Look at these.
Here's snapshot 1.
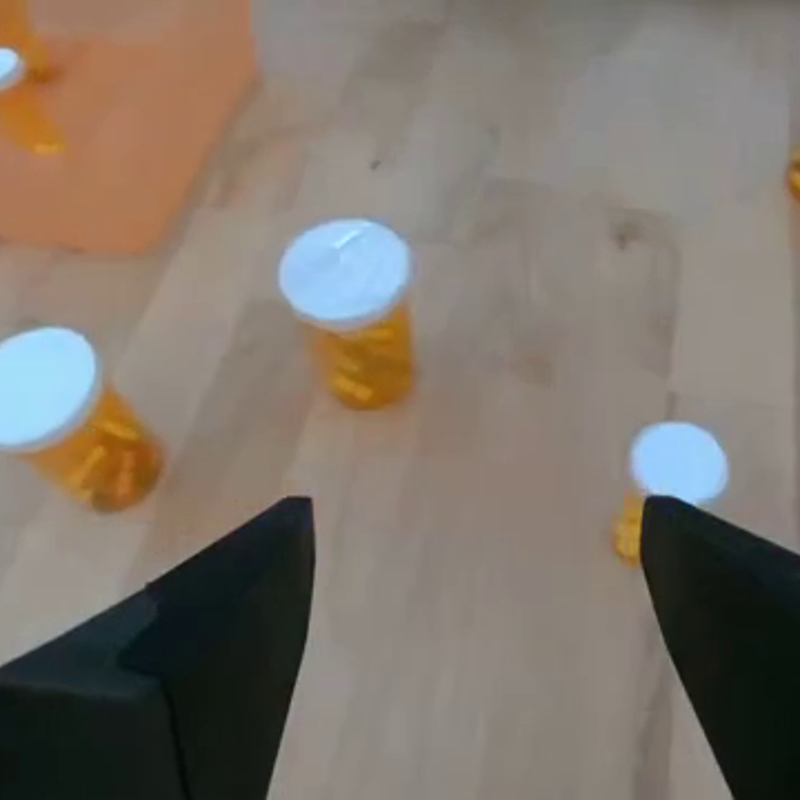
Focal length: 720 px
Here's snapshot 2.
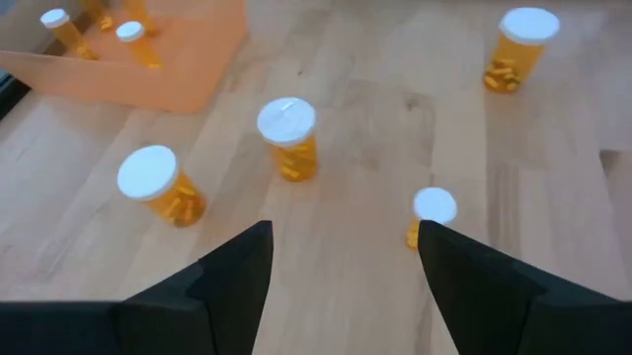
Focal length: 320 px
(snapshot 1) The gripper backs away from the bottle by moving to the right.
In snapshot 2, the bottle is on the left.
